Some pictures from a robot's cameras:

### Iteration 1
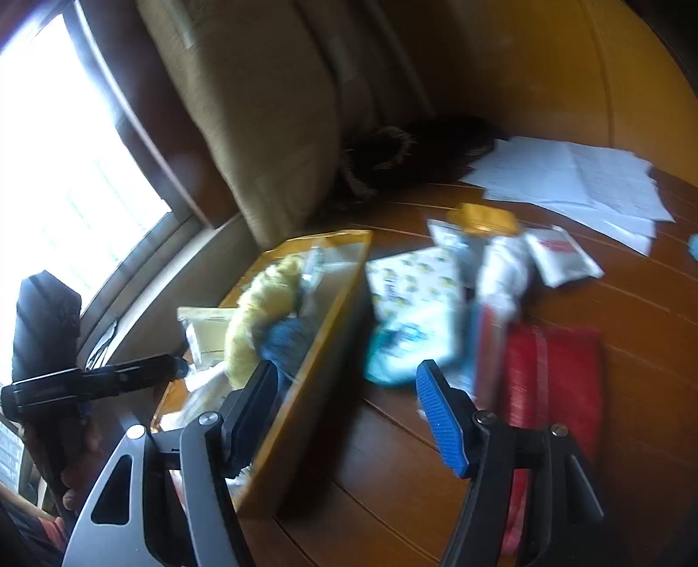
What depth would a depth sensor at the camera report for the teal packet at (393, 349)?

approx. 19.0 cm

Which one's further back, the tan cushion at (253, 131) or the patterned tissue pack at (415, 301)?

the tan cushion


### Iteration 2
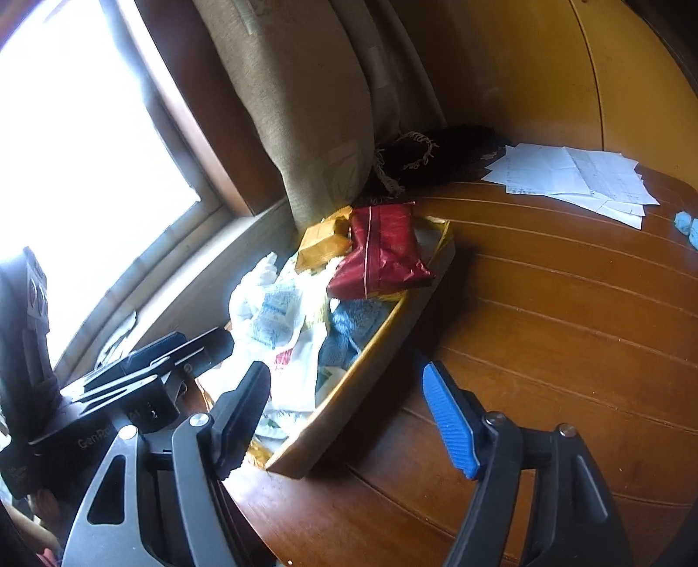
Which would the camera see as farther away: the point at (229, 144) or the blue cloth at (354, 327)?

the point at (229, 144)

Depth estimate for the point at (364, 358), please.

approx. 19.3 cm

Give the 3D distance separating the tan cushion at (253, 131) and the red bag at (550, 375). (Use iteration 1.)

approx. 38.9 cm

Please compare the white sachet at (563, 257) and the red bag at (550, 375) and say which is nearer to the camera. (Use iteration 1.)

the red bag

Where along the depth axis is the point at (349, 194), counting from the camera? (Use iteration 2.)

approx. 39.8 cm

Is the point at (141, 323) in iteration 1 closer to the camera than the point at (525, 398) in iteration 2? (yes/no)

no

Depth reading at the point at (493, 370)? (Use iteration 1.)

approx. 14.3 cm

